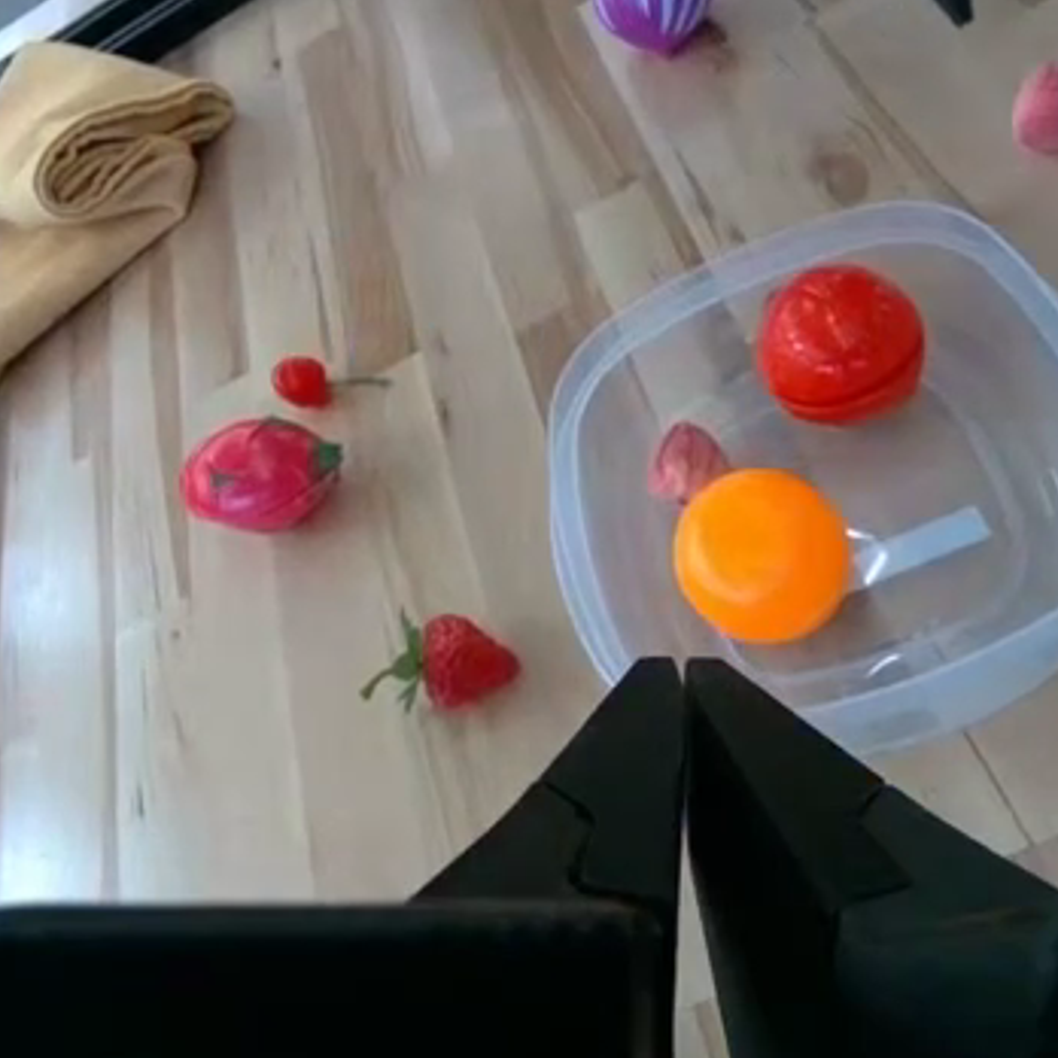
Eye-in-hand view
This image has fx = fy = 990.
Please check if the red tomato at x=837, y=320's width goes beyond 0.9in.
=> yes
